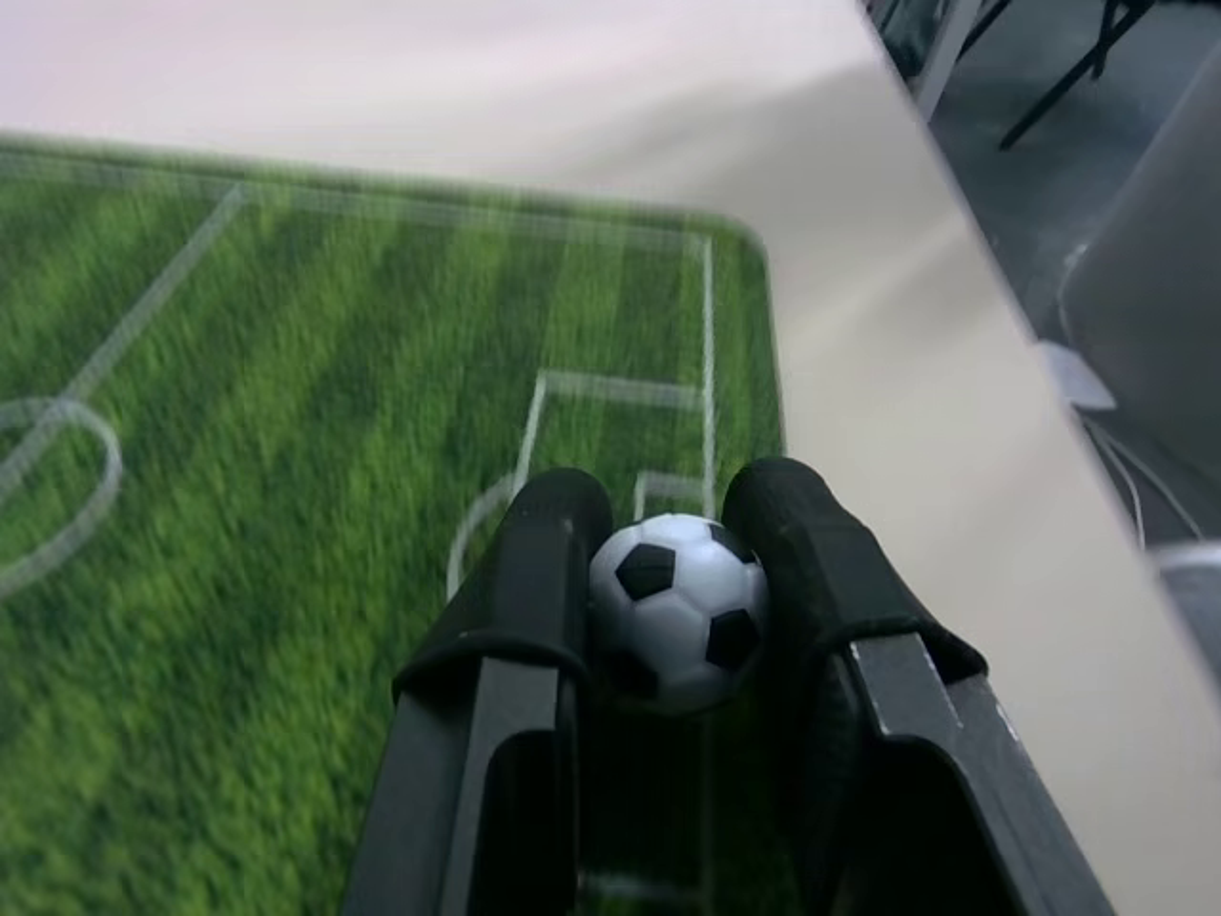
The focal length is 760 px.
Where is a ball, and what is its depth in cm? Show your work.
Pixel: (676, 582)
Edge pixels: (679, 516), (679, 714)
Size in the image = 714 − 516 = 198 px
Real size ≈ 2.2 cm
Distance = focal length × real size / size in the image = 760 × 2.2 / 198 = 8.4 cm
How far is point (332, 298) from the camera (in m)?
0.15
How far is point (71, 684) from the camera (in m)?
0.09
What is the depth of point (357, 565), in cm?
10.6
